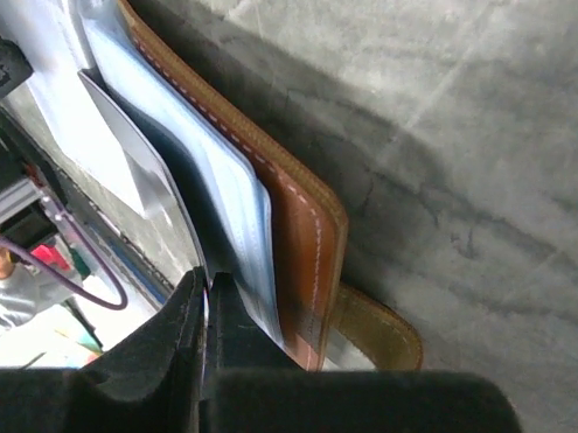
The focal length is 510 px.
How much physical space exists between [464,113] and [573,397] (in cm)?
4.9

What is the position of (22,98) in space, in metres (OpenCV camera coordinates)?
(-0.184, -0.082, 0.330)

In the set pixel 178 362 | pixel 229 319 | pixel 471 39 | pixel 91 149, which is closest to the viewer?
pixel 471 39

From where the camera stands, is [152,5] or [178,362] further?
[152,5]

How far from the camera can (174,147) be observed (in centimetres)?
11.1

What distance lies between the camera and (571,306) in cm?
7.0

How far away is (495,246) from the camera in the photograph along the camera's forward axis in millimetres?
74

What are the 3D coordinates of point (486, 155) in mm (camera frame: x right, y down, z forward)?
(24, -7, 65)

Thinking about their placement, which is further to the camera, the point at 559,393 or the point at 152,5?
the point at 152,5

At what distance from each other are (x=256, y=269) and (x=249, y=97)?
0.037 m

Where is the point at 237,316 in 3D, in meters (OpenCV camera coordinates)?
(-0.011, 0.021, 0.104)

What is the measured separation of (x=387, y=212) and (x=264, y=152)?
2.4 centimetres

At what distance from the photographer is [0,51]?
14.6 centimetres

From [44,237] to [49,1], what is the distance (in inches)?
38.15

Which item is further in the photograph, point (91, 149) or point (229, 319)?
point (91, 149)

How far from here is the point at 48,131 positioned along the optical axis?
33.3 cm

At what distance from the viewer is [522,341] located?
0.270ft

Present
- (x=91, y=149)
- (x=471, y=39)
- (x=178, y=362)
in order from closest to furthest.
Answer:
(x=471, y=39), (x=178, y=362), (x=91, y=149)

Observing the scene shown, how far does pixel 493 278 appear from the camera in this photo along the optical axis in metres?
0.078

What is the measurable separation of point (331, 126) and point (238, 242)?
38 mm

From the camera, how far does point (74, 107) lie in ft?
0.494

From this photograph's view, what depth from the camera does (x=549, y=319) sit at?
75 mm
